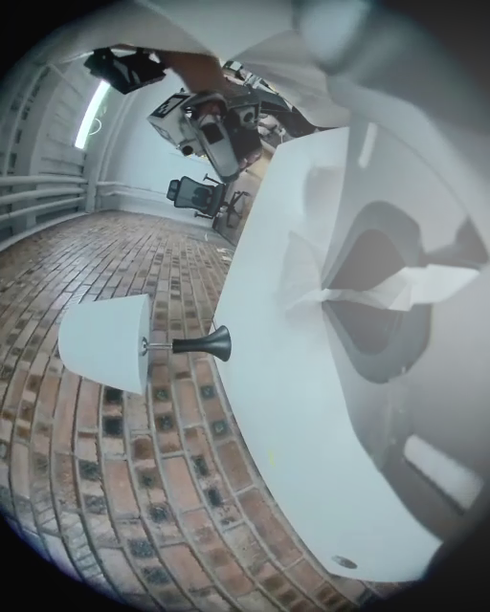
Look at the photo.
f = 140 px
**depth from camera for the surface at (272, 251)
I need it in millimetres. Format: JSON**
{"value_mm": 241}

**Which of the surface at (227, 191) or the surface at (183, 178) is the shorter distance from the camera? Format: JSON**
{"value": "surface at (183, 178)"}

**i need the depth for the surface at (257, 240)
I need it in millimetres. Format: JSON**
{"value_mm": 280}

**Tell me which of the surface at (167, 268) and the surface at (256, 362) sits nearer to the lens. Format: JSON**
{"value": "surface at (256, 362)"}

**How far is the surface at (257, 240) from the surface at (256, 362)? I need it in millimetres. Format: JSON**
{"value_mm": 239}

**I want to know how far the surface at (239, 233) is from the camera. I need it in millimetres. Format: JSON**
{"value_mm": 2034}

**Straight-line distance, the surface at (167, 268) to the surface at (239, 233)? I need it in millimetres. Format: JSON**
{"value_mm": 1505}

